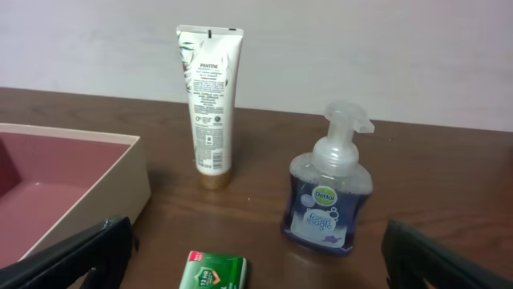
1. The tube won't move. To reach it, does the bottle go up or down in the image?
Up
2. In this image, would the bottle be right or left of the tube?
Right
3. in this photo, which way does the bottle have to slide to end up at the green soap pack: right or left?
Left
